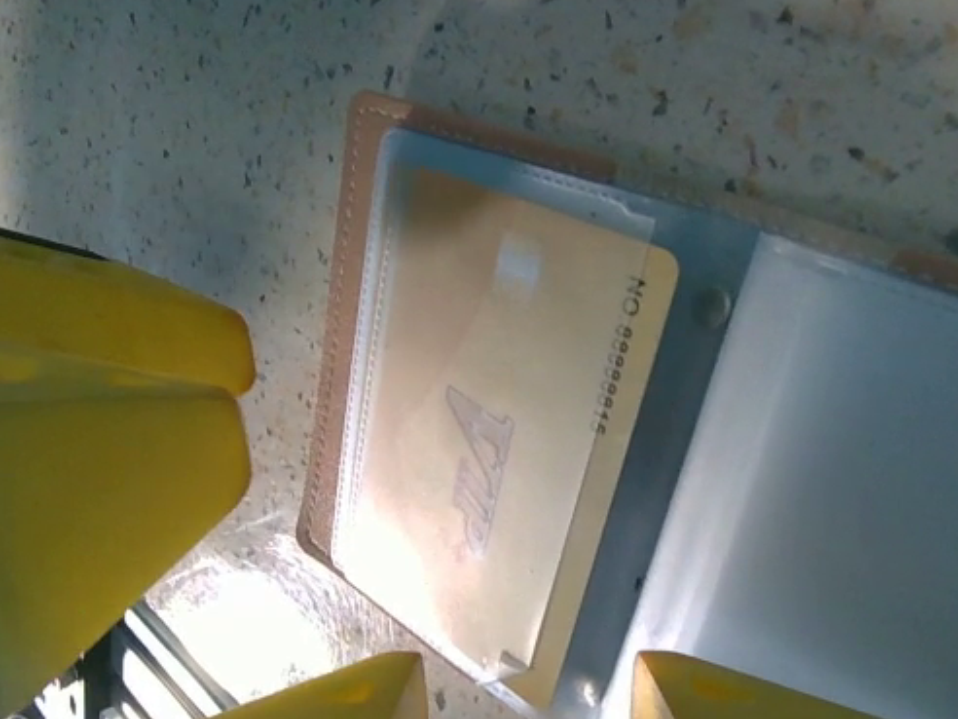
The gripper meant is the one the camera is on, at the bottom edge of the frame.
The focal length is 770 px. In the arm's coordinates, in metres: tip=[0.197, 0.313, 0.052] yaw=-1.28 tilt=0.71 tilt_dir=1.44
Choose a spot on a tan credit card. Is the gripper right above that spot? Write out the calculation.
Tan credit card: pixel (520, 312)
Spot straight below the gripper: (658, 596)
Gap right in the picture: about -0.023 m
Gap up in the picture: about 0.044 m
Picture right, in the arm's axes = (cos(yaw), sin(yaw)) = (cos(-1.28), sin(-1.28)) = (0.287, -0.958)
Picture up, in the arm's axes = (-sin(yaw), cos(yaw)) = (0.958, 0.287)
Move = gap right * picture right + gap up * picture up = -0.023 * (0.287, -0.958) + 0.044 * (0.958, 0.287) = (0.036, 0.035) m
New position = tip + move = (0.197, 0.313) + (0.036, 0.035) = (0.233, 0.348) m
Distance to move = sqrt(0.036^2 + 0.035^2) = 0.050 m
Lined up (within 0.02 m)? 0.050 >= 0.02, so no
